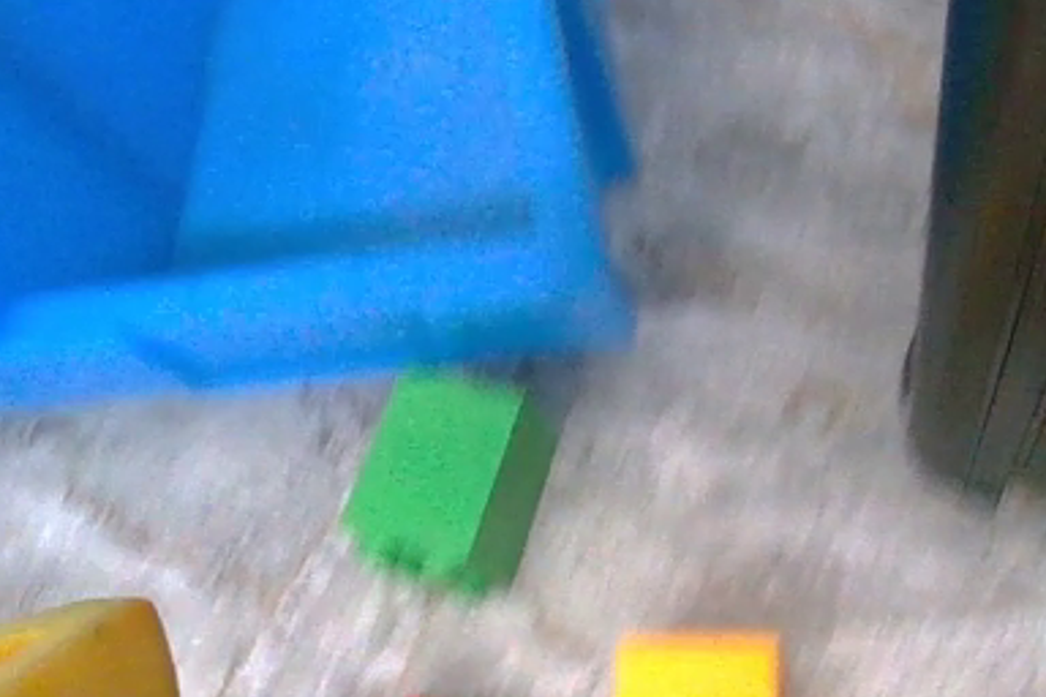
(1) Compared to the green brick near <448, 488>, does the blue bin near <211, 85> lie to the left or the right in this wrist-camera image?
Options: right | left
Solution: left
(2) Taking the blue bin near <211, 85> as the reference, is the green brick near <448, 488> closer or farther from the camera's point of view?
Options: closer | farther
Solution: closer
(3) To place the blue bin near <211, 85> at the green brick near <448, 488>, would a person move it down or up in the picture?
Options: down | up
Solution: down
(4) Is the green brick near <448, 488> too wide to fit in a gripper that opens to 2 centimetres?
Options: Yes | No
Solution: Yes
